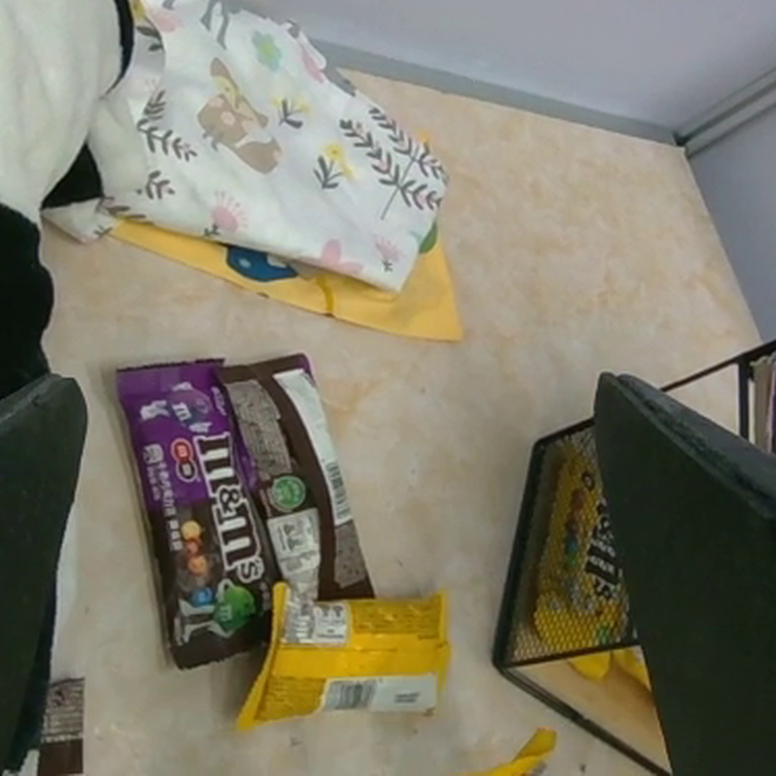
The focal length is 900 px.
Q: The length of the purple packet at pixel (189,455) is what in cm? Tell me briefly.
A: About 13.9 cm, I think.
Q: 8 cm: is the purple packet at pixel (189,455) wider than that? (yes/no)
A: no
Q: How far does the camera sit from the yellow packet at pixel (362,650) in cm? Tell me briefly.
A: Its depth is about 42.7 cm.
